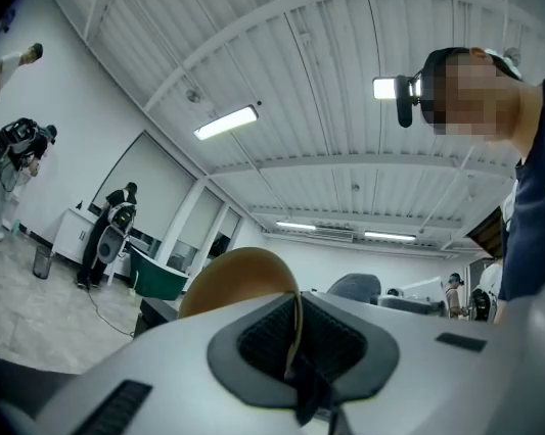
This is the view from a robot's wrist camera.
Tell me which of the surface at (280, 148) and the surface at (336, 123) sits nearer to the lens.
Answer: the surface at (336, 123)
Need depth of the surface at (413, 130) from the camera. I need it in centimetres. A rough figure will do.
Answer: approximately 126 centimetres
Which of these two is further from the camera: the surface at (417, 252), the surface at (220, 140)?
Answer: the surface at (417, 252)
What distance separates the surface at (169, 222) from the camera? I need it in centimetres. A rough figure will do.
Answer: approximately 314 centimetres
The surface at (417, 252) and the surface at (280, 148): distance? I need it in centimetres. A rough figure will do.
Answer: approximately 452 centimetres
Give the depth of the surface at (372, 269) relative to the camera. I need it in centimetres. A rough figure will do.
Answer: approximately 386 centimetres
